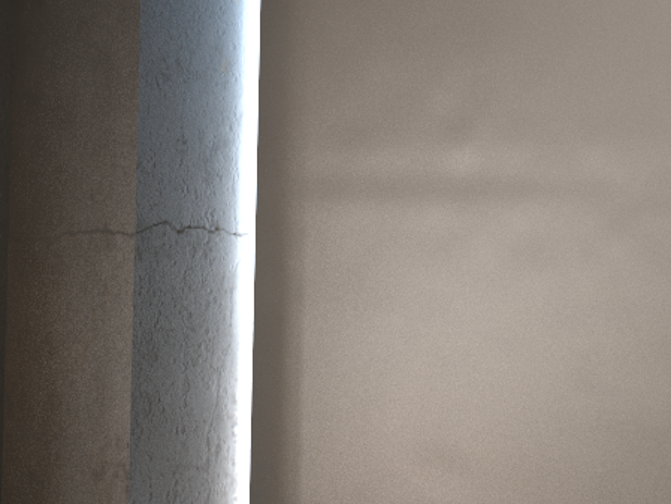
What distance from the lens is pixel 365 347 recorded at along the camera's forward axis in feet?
12.1

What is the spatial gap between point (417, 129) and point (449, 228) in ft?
0.93

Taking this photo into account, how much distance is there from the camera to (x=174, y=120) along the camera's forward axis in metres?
3.81

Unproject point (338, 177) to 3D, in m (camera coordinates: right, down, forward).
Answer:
(0.01, -0.21, 3.75)

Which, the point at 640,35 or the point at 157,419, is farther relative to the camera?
the point at 157,419

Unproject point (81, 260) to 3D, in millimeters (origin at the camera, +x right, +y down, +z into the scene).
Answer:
(-759, 27, 3909)

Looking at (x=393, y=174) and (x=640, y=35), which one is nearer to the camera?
(x=640, y=35)

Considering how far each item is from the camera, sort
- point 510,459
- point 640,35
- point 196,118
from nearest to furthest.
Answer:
point 640,35
point 510,459
point 196,118

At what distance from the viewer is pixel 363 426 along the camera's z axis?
145 inches

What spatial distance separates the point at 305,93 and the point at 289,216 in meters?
0.36

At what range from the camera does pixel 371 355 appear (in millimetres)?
3668

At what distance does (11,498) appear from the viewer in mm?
4183

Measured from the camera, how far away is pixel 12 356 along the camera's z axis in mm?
4178

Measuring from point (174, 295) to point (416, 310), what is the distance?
0.74 metres

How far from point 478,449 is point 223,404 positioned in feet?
2.95

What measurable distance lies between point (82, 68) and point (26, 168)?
43 centimetres

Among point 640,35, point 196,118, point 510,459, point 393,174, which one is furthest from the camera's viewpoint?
point 196,118

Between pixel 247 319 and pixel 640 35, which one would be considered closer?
pixel 640 35

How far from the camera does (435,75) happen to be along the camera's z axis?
3.50 metres

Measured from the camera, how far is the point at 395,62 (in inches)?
142

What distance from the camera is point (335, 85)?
148 inches

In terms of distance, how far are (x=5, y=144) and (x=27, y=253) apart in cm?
37

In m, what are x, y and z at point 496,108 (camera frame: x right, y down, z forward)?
(0.40, -0.36, 3.36)
